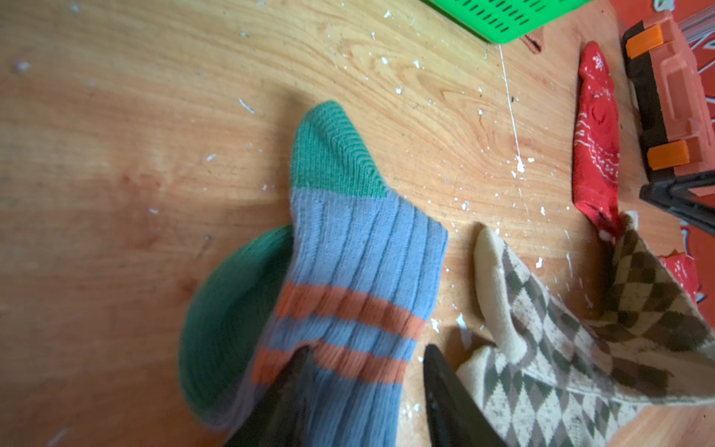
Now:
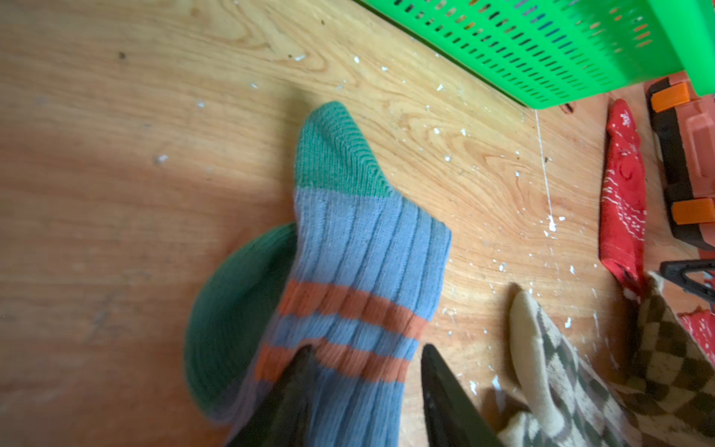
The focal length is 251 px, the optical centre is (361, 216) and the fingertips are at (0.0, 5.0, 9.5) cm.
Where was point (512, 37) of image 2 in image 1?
out of view
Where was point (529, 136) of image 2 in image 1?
[493, 73]
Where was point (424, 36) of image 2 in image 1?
out of view
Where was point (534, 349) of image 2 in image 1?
[494, 279]
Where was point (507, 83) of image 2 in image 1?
[467, 13]
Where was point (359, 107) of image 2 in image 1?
[287, 27]
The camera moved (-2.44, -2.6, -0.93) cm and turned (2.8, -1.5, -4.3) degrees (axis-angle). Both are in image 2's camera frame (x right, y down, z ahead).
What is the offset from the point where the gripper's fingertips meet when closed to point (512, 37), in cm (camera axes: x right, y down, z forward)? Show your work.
Match in image 1: out of view, so can't triangulate
Depth ~ 14.3 cm
Right of the camera ~ 8.6 cm
Down from the camera ~ -9.6 cm
Offset = (right, down, depth) - fingertips = (8.6, -9.6, 14.3) - (0.0, 5.0, 9.5) = (8.6, -14.6, 4.8) cm
Would closing now pinch that exact spot? no
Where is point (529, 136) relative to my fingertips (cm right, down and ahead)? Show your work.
Match in image 1: (493, 73)
Lens distortion: small, but non-square pixels can throw off triangulation
Depth ~ 21.7 cm
Right of the camera ~ 14.5 cm
Down from the camera ~ -6.5 cm
Offset = (right, down, depth) - fingertips = (14.5, -6.5, 21.7) - (0.0, 5.0, 9.5) = (14.5, -11.5, 12.2) cm
Would closing now pinch that exact spot? no
